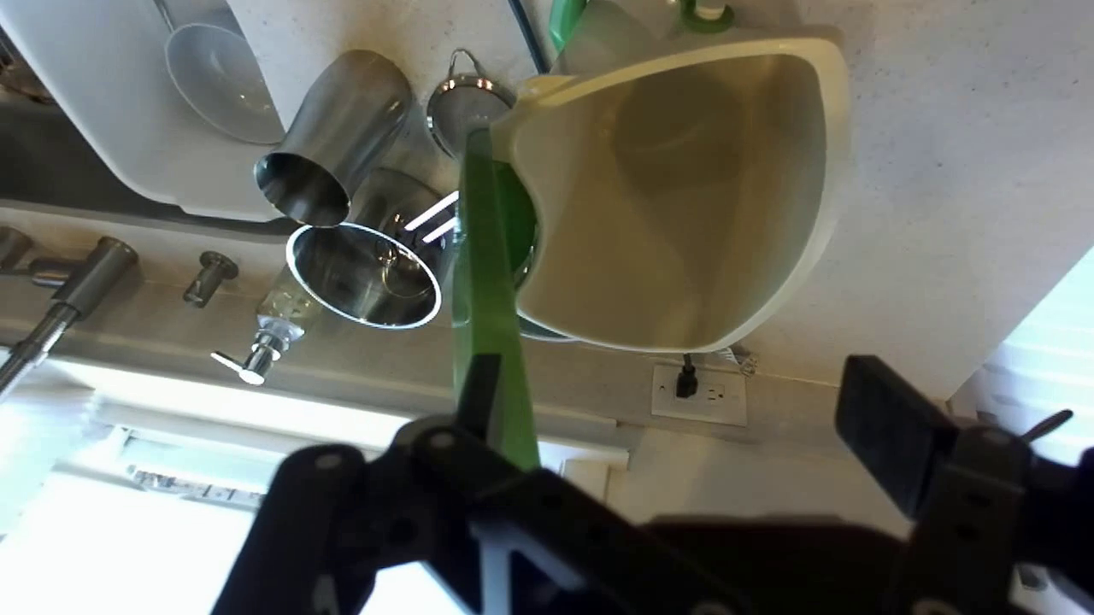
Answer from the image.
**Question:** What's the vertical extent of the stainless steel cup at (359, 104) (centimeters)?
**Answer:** 15.6

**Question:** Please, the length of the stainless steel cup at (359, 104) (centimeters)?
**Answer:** 17.5

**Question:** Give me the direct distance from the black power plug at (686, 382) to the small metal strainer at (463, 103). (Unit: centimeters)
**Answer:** 44.8

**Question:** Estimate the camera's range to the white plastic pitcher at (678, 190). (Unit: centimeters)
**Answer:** 58.7

